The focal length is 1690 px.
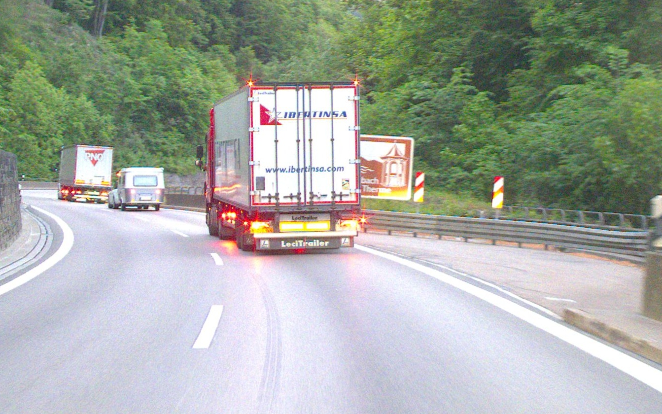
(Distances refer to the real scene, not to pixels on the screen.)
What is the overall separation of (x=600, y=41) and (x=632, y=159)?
583 inches

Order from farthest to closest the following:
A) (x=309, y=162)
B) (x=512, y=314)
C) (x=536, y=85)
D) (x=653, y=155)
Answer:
1. (x=536, y=85)
2. (x=653, y=155)
3. (x=309, y=162)
4. (x=512, y=314)

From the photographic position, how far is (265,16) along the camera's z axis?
3729cm

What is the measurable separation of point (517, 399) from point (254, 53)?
2578cm

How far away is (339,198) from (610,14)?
33701 millimetres

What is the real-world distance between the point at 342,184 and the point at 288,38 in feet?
11.2

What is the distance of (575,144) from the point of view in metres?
64.0

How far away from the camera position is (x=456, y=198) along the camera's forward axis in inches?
2734

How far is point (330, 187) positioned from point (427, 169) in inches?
1093

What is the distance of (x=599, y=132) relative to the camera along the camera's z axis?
192ft

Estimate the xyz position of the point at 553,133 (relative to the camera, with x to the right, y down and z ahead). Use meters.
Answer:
(8.42, -2.76, 63.76)

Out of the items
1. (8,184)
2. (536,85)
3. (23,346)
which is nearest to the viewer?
(23,346)

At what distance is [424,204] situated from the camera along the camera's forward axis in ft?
222

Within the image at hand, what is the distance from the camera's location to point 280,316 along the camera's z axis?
20.7 m

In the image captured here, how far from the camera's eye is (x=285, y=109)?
37.4m

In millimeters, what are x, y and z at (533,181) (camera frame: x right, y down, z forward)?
(8019, -1007, 66772)

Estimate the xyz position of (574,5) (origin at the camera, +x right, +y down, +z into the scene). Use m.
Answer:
(10.54, -8.70, 73.05)

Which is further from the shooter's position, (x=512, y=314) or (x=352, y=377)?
(x=512, y=314)

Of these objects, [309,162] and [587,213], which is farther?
[587,213]

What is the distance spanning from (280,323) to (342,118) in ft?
61.3

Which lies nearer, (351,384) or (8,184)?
(351,384)

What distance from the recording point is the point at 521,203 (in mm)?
62388

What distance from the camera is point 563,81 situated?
70297 millimetres
